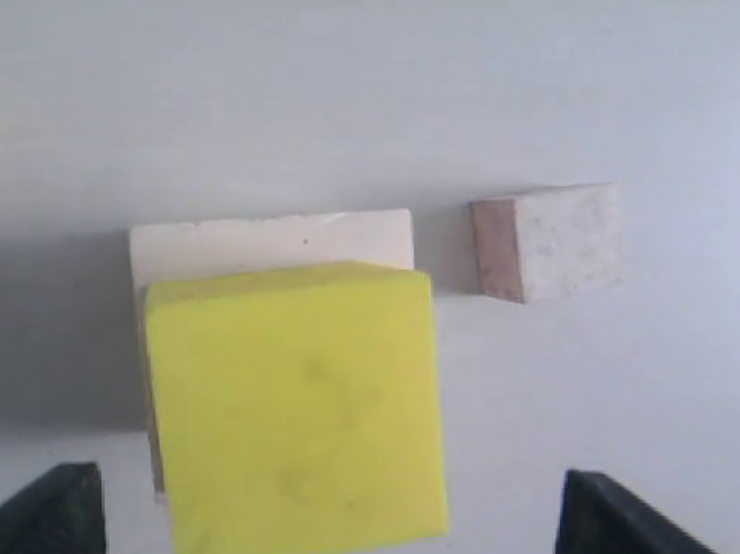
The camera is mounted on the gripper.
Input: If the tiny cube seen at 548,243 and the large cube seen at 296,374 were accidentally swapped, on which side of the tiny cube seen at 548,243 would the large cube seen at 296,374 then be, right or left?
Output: Right
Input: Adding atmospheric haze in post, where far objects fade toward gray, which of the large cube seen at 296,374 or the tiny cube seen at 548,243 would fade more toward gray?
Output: The tiny cube
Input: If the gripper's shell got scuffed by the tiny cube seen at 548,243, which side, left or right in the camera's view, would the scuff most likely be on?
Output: Right
